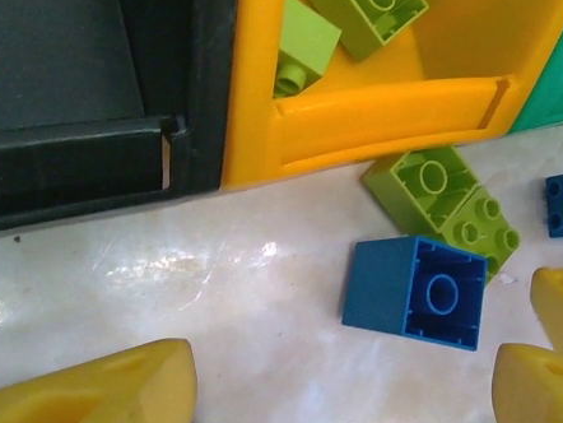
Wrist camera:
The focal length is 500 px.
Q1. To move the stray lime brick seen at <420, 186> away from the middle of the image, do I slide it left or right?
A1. right

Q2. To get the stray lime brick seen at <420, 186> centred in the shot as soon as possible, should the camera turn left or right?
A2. right

